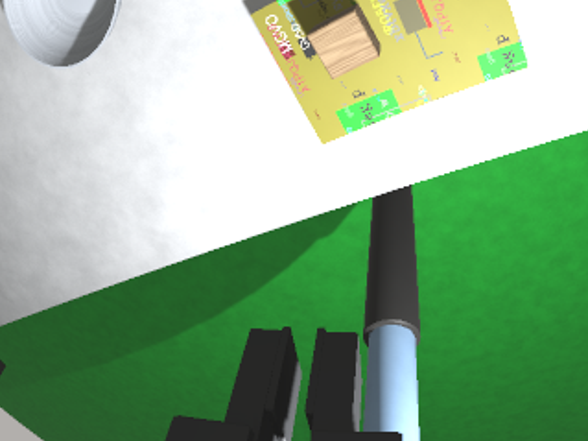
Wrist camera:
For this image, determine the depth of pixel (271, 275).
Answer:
1.62 m.
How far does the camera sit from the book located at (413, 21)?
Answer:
0.37 m.
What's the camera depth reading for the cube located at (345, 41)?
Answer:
0.35 m.
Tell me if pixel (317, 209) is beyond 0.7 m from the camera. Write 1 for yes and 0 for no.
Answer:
0
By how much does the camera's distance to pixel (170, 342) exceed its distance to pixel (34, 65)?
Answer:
1.52 m.
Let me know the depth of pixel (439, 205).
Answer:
1.30 m.
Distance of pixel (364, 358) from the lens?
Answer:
1.83 m.
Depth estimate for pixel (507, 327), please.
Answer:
1.58 m.
